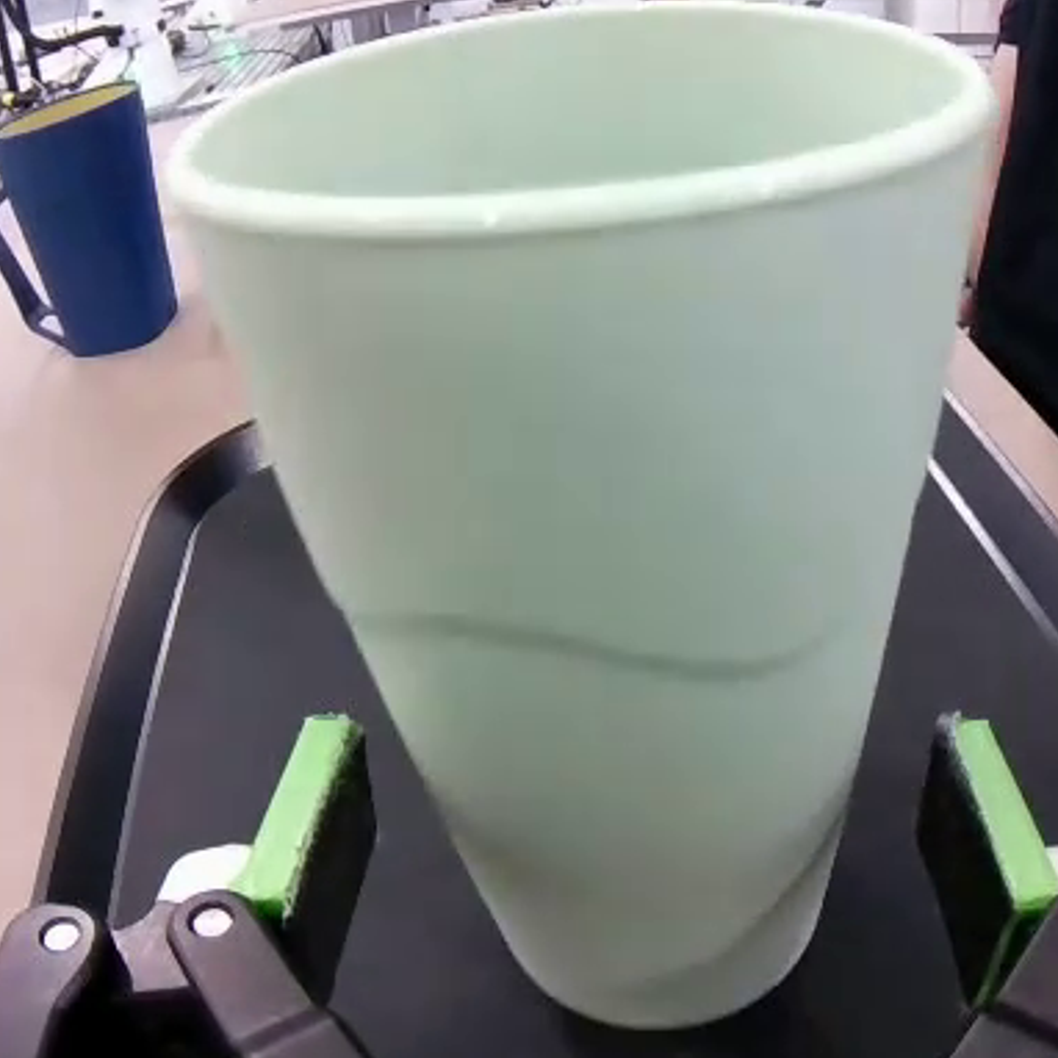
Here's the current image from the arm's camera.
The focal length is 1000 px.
one word, left or right: which side of the mint-green cup is the blue mug on in the picture?
Answer:
Left.
Suppose the mint-green cup doesn't move. Would the blue mug have to travel farther from the camera or closer to the camera to reach it?
Answer:
Closer.
Does the width of the mint-green cup fall short of 3.8 centimetres? Reply YES or NO.
Answer:
NO.
